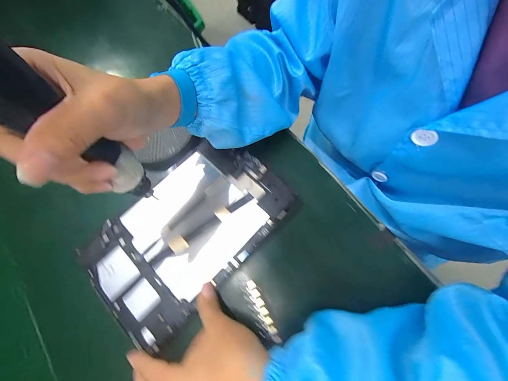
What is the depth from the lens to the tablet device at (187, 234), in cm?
28.4
